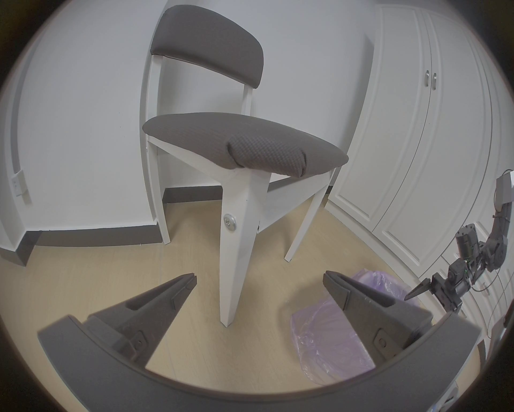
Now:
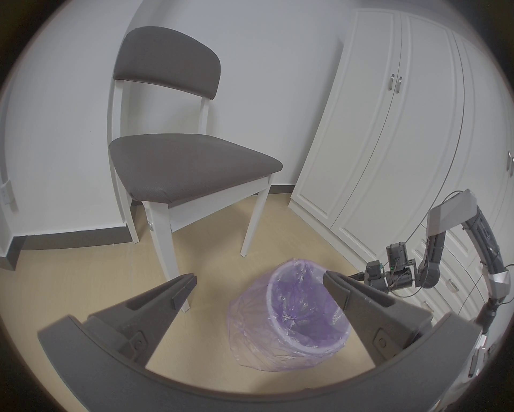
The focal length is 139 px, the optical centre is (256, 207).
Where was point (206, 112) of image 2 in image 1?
[249, 102]
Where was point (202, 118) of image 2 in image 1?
[245, 108]
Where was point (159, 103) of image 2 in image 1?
[194, 93]
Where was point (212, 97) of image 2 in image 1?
[255, 86]
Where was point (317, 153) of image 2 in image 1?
[357, 150]
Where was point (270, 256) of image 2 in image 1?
[315, 261]
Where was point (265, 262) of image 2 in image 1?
[310, 267]
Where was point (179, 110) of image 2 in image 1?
[216, 102]
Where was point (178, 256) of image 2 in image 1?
[216, 259]
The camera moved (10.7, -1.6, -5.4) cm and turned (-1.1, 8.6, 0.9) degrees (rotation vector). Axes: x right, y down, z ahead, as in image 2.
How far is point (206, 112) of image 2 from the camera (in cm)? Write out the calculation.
In image 1: (249, 102)
Lens distortion: too large to triangulate
Estimated depth ~ 48.2 cm
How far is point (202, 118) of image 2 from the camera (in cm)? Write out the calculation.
In image 1: (245, 108)
Lens distortion: too large to triangulate
Estimated depth ~ 48.6 cm
